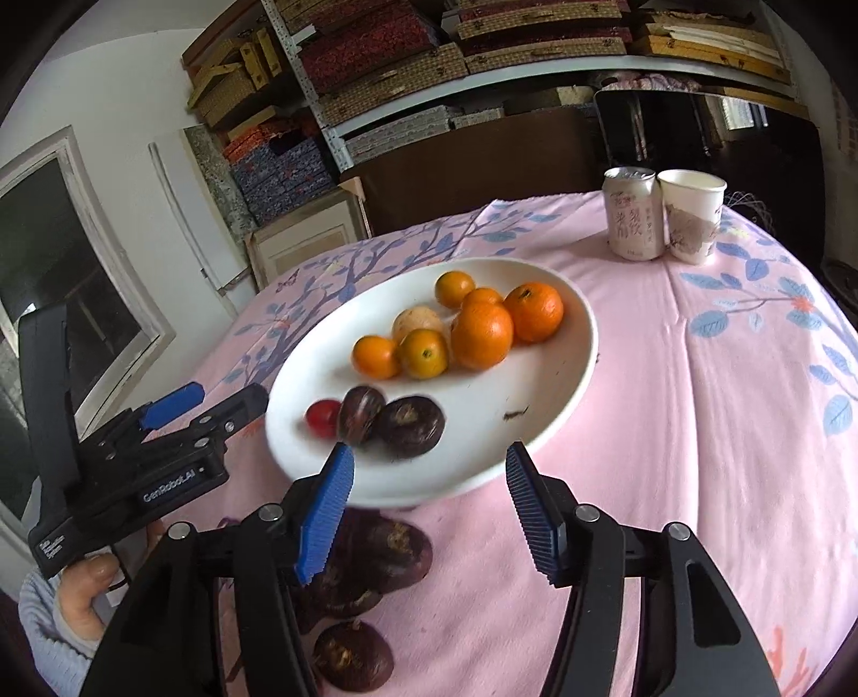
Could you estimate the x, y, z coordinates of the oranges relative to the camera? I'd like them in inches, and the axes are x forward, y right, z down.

(8.2, 1.3, -0.8)

